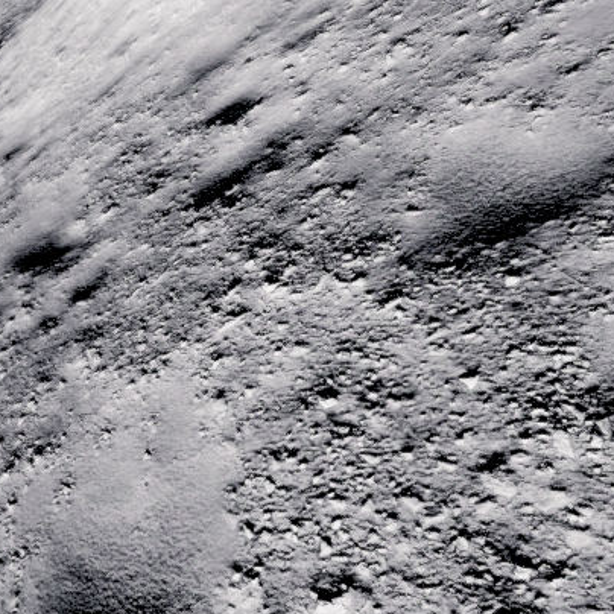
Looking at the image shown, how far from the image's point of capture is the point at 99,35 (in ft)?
27.2

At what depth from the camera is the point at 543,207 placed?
93.2 inches

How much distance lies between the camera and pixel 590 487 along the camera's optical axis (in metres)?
1.59

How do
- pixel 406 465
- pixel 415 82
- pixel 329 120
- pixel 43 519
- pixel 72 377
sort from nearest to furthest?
pixel 406 465, pixel 43 519, pixel 72 377, pixel 415 82, pixel 329 120

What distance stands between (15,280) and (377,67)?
385 centimetres

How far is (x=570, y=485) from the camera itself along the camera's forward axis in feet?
5.30

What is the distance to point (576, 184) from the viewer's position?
2365 mm

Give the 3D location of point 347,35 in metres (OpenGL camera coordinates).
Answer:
(0.31, 2.13, -4.29)

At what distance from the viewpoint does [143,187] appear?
4.60 m

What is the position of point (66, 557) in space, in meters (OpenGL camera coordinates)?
(-1.25, -1.30, -2.31)

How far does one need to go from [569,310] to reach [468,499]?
860 millimetres

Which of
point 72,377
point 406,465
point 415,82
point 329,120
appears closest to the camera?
point 406,465

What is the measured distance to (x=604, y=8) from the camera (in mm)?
3011

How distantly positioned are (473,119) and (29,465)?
3330 mm

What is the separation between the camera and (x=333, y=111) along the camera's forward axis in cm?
375

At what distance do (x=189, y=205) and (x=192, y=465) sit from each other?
2.30 m

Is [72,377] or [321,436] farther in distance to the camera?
[72,377]

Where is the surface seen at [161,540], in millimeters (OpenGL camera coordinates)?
(-687, -1107, -2131)

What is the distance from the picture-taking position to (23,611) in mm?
2210

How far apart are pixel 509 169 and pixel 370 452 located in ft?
5.23

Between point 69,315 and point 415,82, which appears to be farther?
point 69,315

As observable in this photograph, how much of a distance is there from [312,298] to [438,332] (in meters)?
0.74

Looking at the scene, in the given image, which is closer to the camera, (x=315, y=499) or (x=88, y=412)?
(x=315, y=499)
